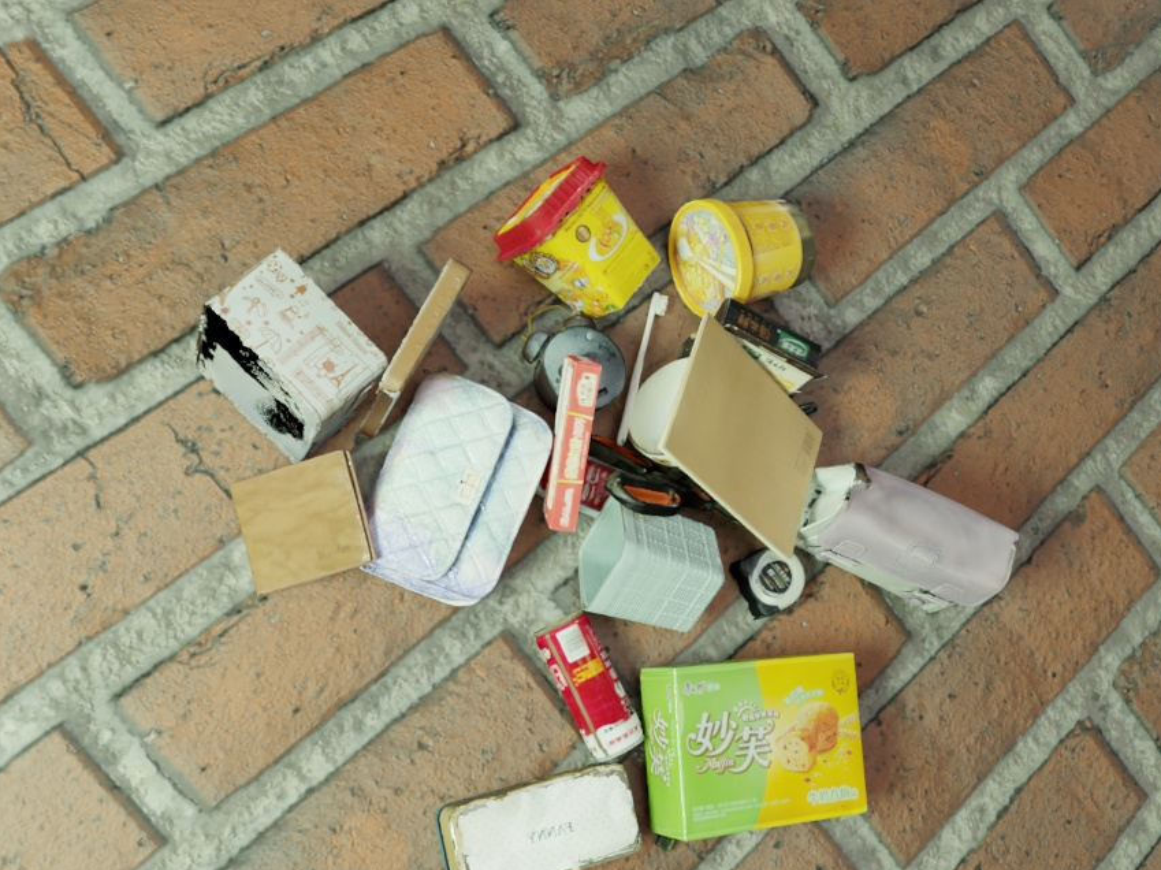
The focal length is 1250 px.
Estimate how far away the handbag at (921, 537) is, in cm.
127.2
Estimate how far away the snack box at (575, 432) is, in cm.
114.3
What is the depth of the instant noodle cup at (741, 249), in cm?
128.3
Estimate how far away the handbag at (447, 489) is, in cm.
113.0
